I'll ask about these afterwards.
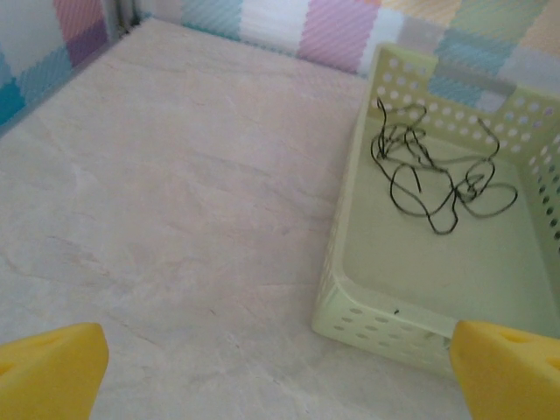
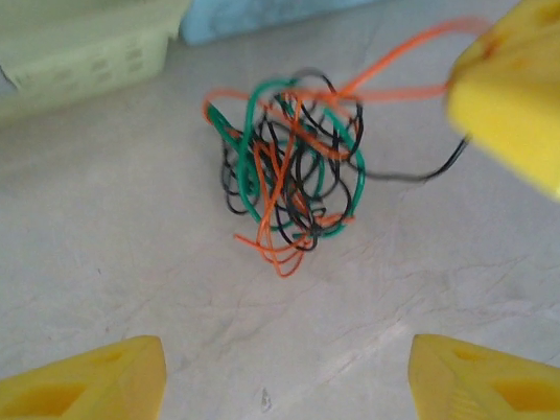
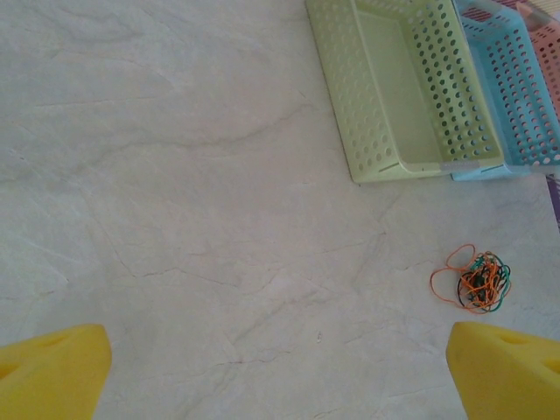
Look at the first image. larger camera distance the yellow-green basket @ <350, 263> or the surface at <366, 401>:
The yellow-green basket @ <350, 263>
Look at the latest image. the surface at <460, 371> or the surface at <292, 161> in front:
The surface at <460, 371>
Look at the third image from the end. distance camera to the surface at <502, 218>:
33.0 cm
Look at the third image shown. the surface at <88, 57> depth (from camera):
30.6 cm
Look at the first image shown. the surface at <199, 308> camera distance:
22.8 cm
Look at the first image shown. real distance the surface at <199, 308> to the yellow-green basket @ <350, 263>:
11.8 cm
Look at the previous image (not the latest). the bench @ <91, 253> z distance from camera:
19.7 cm
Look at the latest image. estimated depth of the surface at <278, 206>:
36.6 cm
